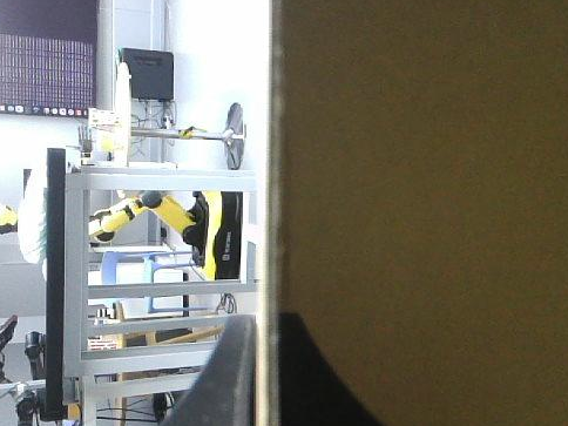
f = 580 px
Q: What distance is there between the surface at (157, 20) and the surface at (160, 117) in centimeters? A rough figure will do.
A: ~91 cm.
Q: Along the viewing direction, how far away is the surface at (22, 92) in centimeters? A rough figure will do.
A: ~505 cm.
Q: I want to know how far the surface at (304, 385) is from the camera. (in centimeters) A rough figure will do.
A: ~9 cm.
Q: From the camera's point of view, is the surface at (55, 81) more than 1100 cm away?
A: Nope.
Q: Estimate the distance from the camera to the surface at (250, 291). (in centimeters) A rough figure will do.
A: ~295 cm.
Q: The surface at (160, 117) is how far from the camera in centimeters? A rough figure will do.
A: ~534 cm.
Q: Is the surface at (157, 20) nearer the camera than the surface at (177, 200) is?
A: Nope.
